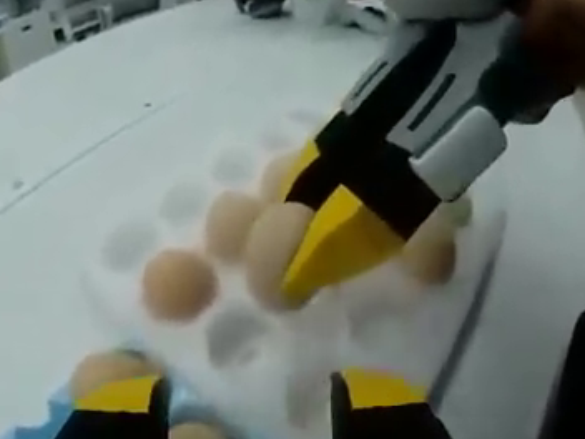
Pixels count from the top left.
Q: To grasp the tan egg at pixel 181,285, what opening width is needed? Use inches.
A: 1.6 in
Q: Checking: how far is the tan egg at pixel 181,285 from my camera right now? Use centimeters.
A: 18.3 cm
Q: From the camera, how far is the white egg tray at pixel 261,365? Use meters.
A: 0.161 m
